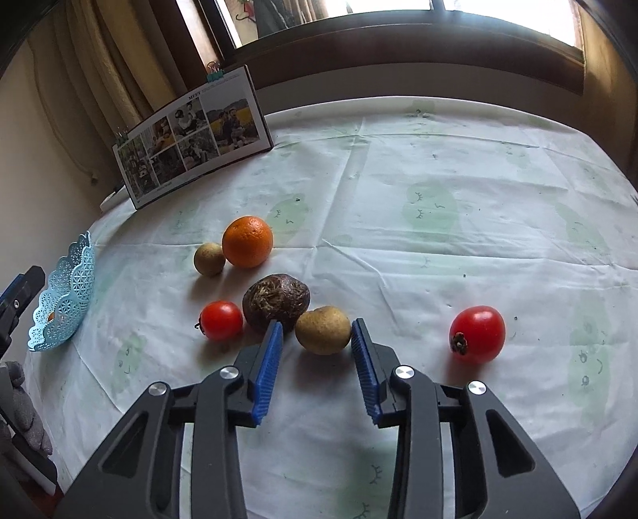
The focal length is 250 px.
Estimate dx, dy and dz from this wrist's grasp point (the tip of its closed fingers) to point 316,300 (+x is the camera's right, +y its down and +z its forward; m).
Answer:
(-0.001, -0.014, 0.017)

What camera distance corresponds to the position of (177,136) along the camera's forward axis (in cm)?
30.4

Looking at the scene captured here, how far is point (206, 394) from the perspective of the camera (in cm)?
6.3

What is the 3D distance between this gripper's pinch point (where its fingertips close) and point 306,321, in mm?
17

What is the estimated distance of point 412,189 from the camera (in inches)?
7.36

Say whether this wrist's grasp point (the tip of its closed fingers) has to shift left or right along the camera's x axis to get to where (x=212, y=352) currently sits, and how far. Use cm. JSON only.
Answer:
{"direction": "left", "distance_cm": 6.8}

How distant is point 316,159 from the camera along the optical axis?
260mm

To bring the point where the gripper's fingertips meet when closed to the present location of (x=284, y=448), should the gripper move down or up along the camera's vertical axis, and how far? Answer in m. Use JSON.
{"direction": "down", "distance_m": 0.055}

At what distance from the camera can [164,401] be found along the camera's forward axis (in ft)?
0.185

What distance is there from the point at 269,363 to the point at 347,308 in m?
0.062

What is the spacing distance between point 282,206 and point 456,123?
264 millimetres

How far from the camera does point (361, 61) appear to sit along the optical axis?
463mm

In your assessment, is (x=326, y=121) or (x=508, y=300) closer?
(x=508, y=300)

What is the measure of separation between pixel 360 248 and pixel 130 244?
0.325m

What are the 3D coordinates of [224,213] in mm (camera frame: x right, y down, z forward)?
(-97, -52, 241)

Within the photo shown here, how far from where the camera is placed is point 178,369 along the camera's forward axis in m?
0.138

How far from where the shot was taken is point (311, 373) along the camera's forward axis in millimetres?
119

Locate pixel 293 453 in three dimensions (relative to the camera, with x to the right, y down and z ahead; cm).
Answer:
(-1.1, 9.3, 9.3)

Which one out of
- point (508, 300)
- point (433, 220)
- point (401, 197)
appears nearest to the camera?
point (508, 300)

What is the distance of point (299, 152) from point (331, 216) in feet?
0.466

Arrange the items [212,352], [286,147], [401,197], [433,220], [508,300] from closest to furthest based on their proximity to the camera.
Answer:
[508,300], [212,352], [433,220], [401,197], [286,147]

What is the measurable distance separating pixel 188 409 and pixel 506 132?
0.402 meters

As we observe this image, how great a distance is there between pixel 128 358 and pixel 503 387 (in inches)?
10.43

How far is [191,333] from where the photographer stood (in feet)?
0.507

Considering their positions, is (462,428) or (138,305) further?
(138,305)

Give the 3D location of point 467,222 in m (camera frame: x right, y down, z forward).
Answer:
(0.109, -0.029, 0.151)
